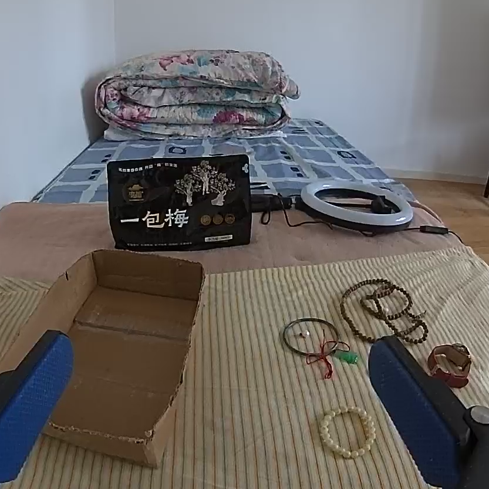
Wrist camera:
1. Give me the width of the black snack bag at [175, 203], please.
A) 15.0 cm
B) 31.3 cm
A
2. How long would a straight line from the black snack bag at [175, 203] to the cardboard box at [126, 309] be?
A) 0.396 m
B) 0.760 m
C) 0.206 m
C
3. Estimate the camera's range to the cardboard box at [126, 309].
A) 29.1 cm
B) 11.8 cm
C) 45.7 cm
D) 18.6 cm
C
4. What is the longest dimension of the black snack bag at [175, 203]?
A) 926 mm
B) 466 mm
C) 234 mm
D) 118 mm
C
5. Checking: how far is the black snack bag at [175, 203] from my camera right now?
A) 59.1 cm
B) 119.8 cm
A
